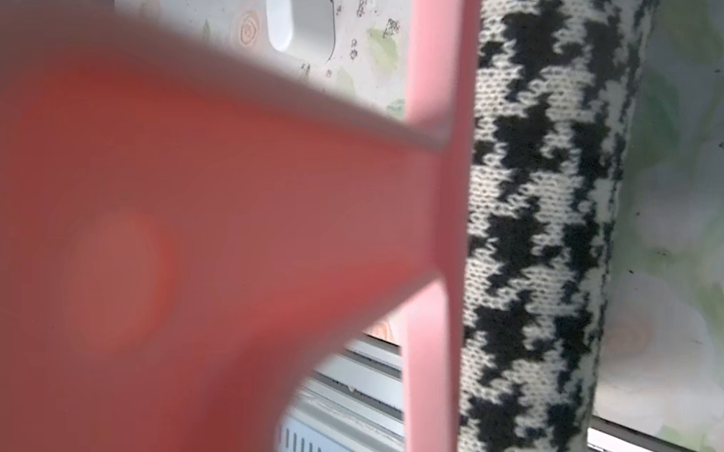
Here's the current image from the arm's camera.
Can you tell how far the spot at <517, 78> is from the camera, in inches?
5.6 inches
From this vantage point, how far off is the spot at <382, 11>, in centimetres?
37.5 centimetres
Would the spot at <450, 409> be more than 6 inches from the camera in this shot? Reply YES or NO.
NO
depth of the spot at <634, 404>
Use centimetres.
25.7 centimetres
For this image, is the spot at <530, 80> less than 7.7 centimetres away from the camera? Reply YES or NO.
NO
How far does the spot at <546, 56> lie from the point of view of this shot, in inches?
5.5 inches
